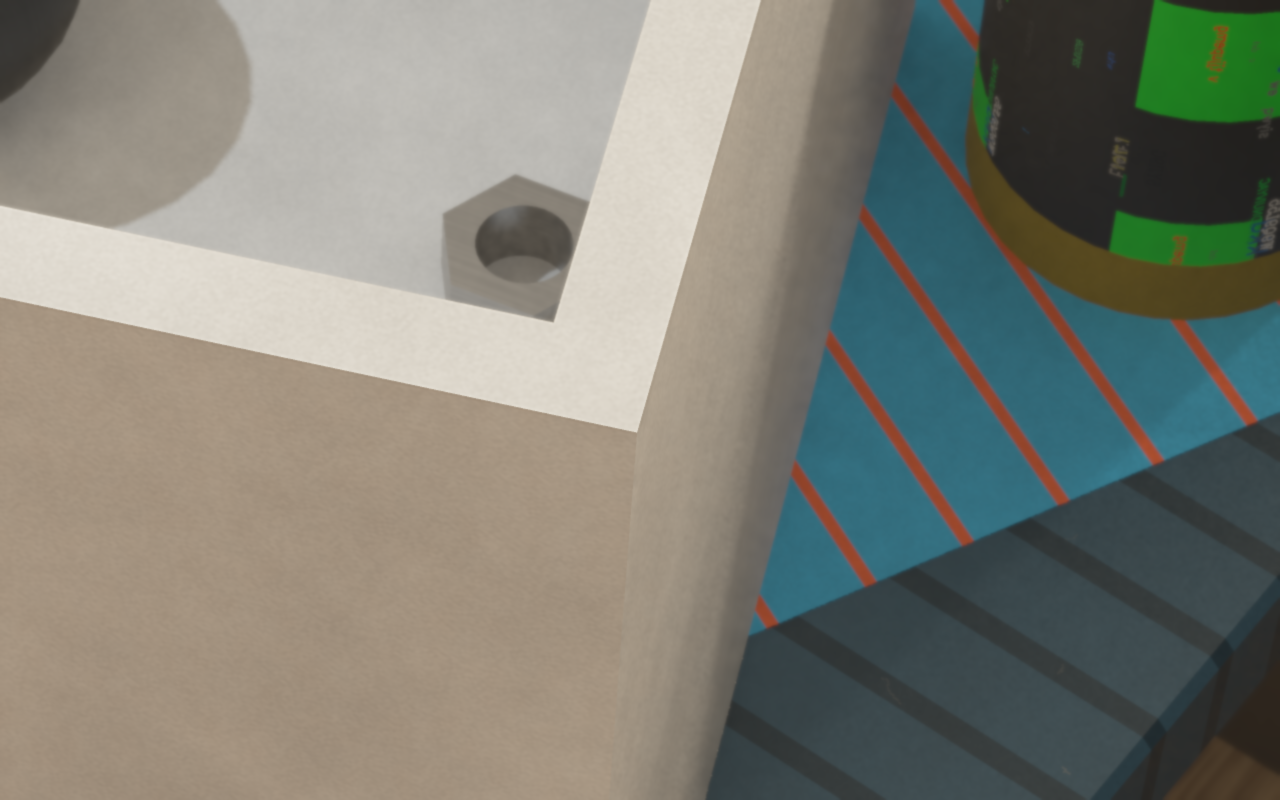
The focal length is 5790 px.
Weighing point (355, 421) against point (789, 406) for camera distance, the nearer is point (355, 421).
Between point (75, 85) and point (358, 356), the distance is 0.312 meters.
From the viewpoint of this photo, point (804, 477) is 0.946 meters away.
